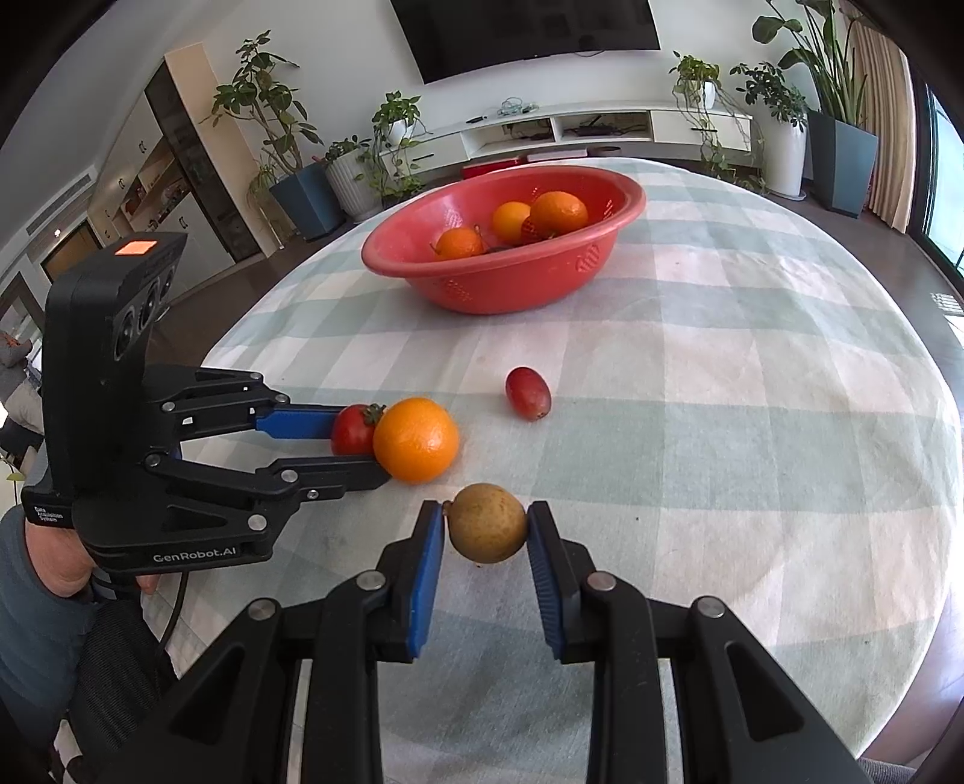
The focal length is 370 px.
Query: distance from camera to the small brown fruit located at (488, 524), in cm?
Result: 11.0
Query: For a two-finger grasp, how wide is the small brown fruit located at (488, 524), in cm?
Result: 2.6
